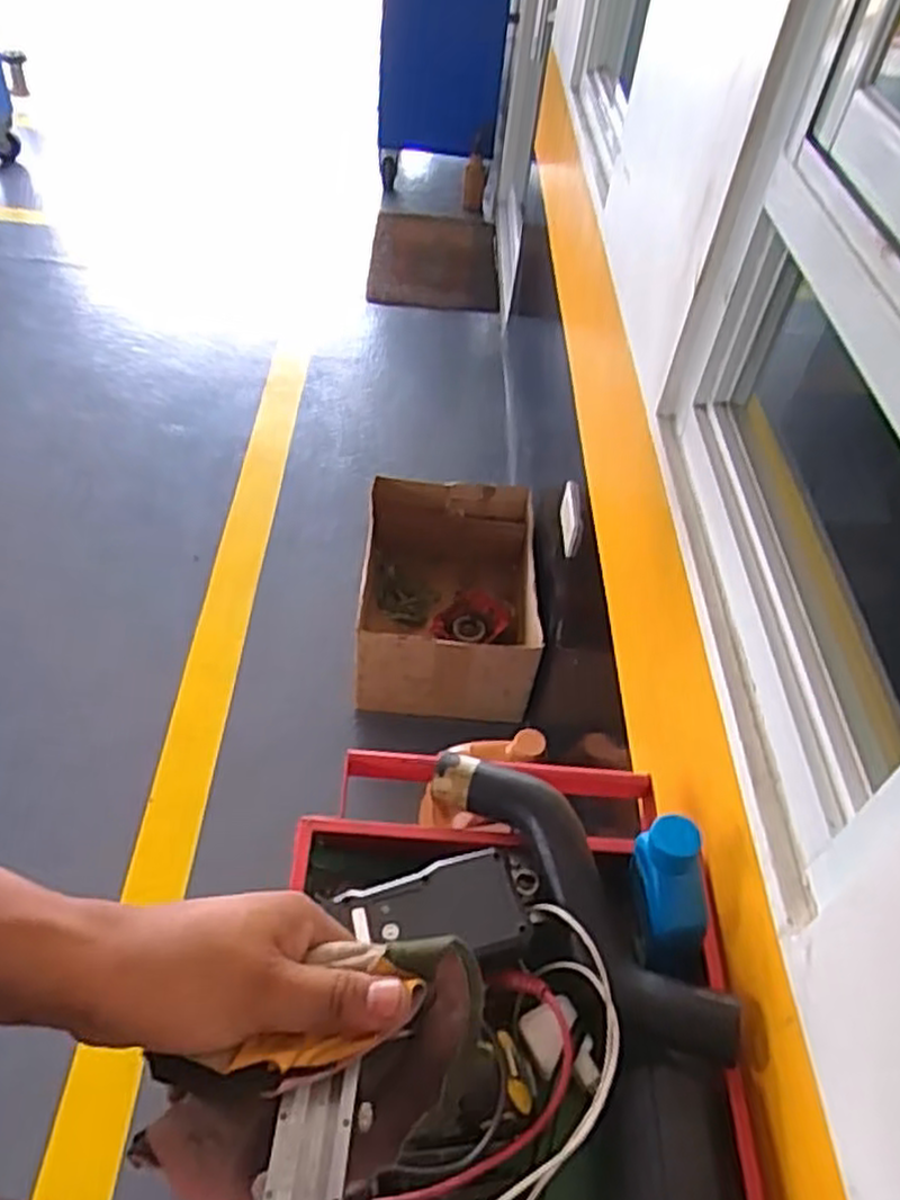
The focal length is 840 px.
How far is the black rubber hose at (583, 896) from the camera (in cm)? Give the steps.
Edge pixels: (454, 753), (716, 1062)
True size ≈ 31.5 cm
Size in pixels = √((716 − 454)² + (1062 − 753)²) = 405 px
Distance = focal length × true size / size in pixels = 840 × 31.5 / 405 = 65.3 cm
